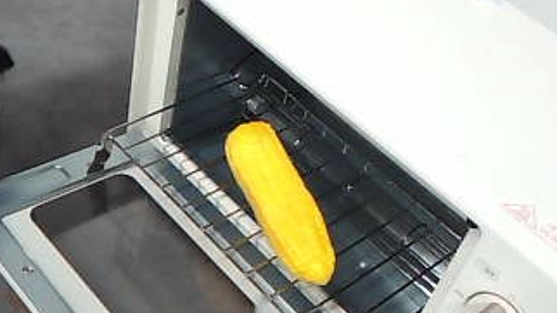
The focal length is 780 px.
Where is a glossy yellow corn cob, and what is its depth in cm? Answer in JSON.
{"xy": [286, 210], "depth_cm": 50.6}
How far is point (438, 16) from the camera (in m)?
0.542
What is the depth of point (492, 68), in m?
0.508
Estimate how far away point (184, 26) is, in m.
0.561
